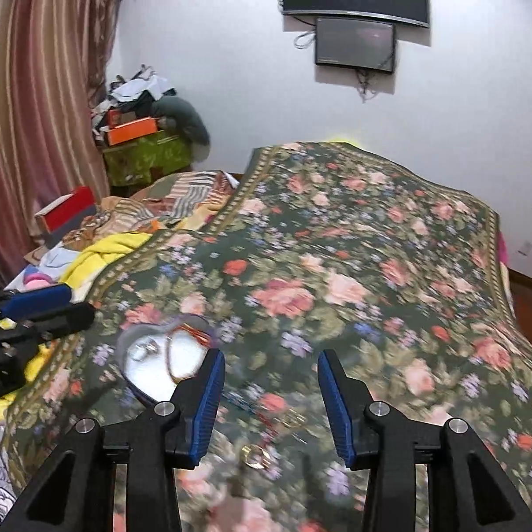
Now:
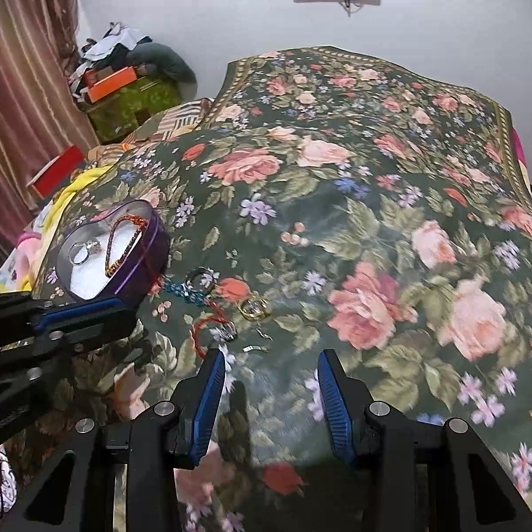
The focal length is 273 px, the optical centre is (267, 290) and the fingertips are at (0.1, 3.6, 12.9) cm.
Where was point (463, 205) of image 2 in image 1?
[445, 341]
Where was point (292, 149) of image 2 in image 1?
[321, 283]
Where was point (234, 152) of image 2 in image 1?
[273, 279]
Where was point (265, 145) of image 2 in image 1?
[299, 276]
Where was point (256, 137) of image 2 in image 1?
[291, 264]
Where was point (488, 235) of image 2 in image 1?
[460, 367]
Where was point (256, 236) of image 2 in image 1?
[293, 364]
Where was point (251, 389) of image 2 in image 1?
[290, 476]
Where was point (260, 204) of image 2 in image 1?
[299, 339]
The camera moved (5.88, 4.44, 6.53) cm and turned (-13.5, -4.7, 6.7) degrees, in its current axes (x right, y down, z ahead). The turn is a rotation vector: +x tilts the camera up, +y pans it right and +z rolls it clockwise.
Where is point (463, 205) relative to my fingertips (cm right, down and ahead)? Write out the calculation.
Same point in image 1: (445, 341)
Lens distortion: too large to triangulate
Estimated depth ≈ 17.1 cm
Right of the camera ≈ 15.9 cm
Down from the camera ≈ -6.9 cm
From the fingertips = (right, down, depth) − fingertips = (15.9, -6.9, 17.1) − (0.1, 3.6, 12.9) = (15.8, -10.5, 4.2) cm
Is that point where the fingertips would close? no
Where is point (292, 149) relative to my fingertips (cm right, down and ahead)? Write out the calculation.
Same point in image 1: (321, 283)
Lens distortion: too large to triangulate
Estimated depth ≈ 23.3 cm
Right of the camera ≈ 2.4 cm
Down from the camera ≈ -13.3 cm
From the fingertips = (right, down, depth) − fingertips = (2.4, -13.3, 23.3) − (0.1, 3.6, 12.9) = (2.3, -16.9, 10.4) cm
Is that point where the fingertips would close? no
